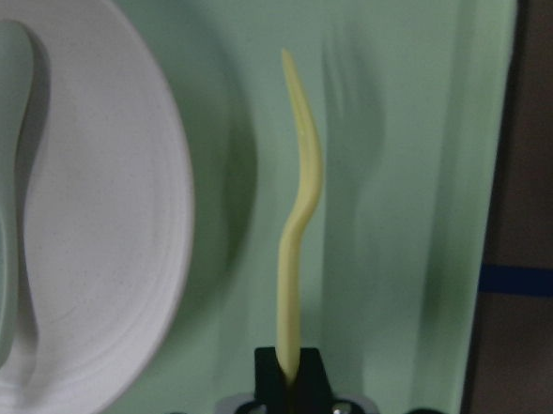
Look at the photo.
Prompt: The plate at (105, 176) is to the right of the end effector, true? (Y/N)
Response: N

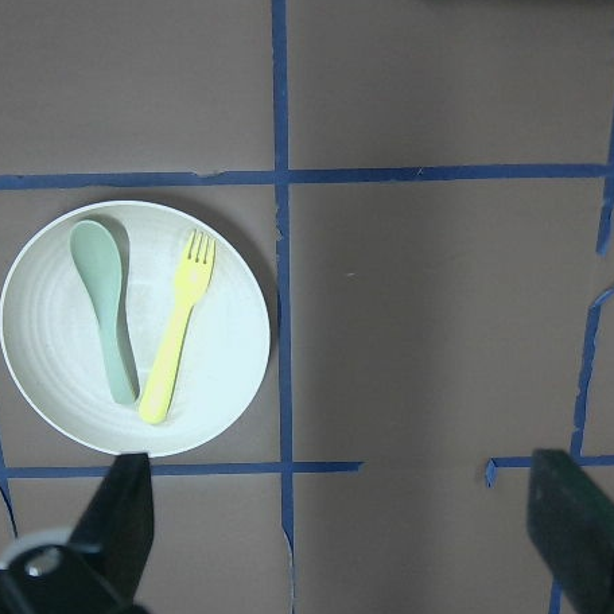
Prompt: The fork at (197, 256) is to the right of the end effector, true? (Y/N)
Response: N

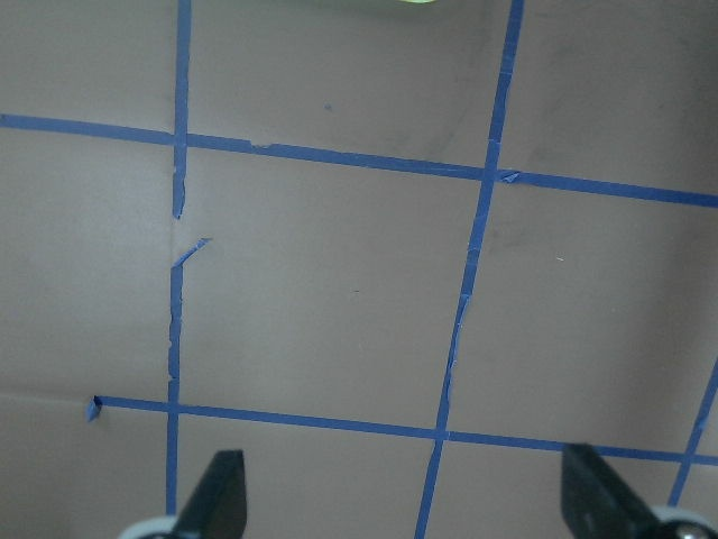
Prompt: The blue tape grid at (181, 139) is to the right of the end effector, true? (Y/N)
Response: N

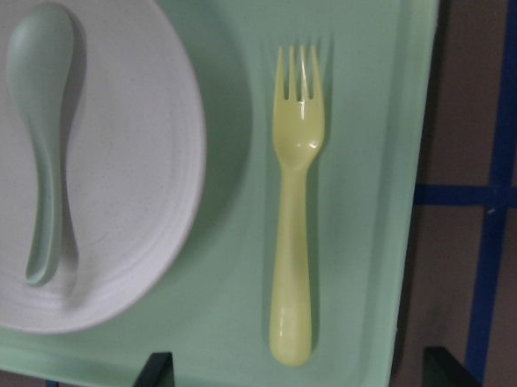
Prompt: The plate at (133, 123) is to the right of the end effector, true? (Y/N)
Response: N

